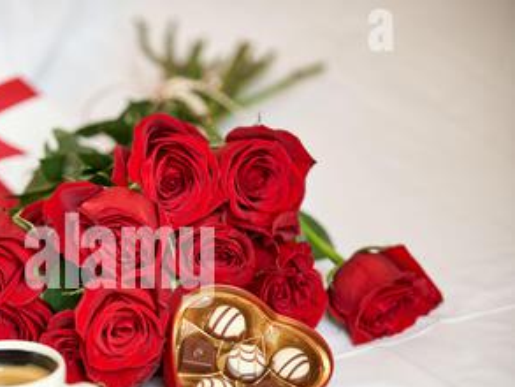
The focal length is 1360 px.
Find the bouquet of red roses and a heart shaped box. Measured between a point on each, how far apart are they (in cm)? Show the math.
Bouquet of red roses: at (166, 245), depth ≈ 76.1 cm
Heart shaped box: at (266, 338), depth ≈ 79.3 cm
Offset across the image ≈ 8.0 cm
Depth offset = 79.3 − 76.1 = 3.2 cm
Total distance = √(offset across the image² + depth offset²) = √(8.0² + 3.2²) = 8.6 cm
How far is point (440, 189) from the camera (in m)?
1.033
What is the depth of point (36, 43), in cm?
118.8
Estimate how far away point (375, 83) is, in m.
1.129
